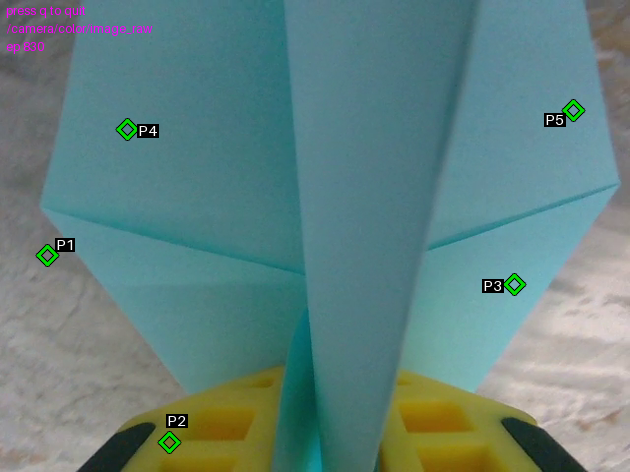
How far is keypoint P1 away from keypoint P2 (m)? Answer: Estimated: 0.049 m.
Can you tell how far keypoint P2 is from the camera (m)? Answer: Depth: 0.059 m.
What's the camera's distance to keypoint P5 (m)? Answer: It's 0.073 m away.
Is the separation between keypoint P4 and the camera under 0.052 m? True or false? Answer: false
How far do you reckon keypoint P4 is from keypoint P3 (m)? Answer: ~0.083 m
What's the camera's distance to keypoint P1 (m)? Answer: Estimated at 0.081 m.
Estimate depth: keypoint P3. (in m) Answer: It's about 0.082 m away.
